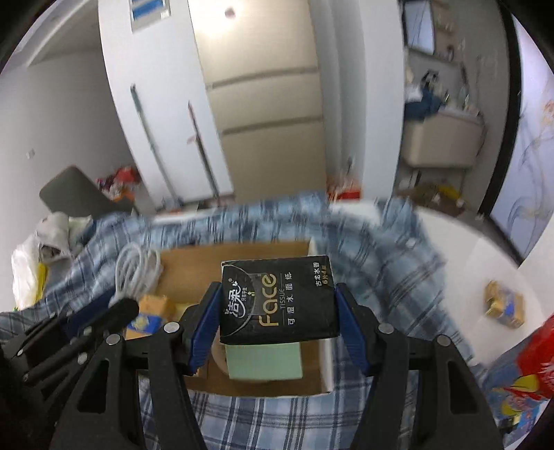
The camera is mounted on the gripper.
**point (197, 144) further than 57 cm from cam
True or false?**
true

